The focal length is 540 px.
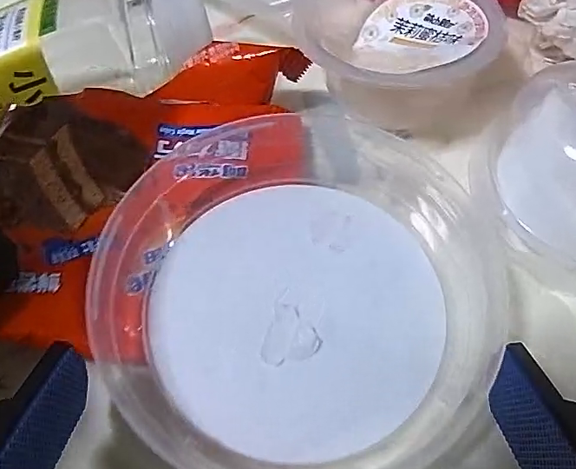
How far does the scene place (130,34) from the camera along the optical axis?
0.154 metres

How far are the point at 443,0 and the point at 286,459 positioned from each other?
15.1 cm

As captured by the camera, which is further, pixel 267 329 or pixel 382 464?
pixel 267 329

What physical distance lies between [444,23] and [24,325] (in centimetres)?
15.6

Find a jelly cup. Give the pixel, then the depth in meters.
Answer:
(404, 41), 0.169 meters

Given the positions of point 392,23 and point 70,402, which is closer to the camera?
point 70,402

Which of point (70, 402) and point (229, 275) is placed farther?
point (229, 275)

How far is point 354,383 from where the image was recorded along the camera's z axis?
12.4cm

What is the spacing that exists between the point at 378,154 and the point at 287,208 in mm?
34

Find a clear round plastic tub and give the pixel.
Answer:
(296, 327)

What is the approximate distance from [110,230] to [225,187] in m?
0.035

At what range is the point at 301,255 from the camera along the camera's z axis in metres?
0.144

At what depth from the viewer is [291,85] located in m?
0.190

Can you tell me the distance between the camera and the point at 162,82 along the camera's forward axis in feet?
0.536

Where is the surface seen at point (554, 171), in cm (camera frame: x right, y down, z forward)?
(8.3, -1.9, 15.1)

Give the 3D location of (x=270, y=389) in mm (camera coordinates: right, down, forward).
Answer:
(-4, 37, 125)

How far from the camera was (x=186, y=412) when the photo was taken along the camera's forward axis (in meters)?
0.122

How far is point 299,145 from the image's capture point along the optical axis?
154mm

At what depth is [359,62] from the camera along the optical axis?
0.167 metres
